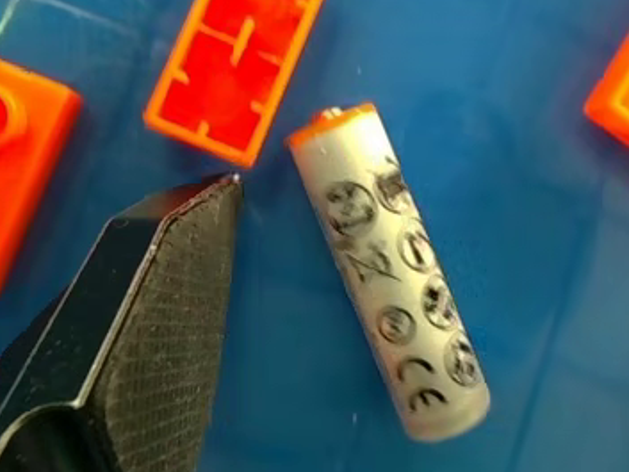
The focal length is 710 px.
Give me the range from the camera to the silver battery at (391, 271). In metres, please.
approximately 0.103 metres
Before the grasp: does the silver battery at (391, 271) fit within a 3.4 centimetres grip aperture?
yes
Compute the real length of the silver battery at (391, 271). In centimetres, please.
approximately 5.2 centimetres
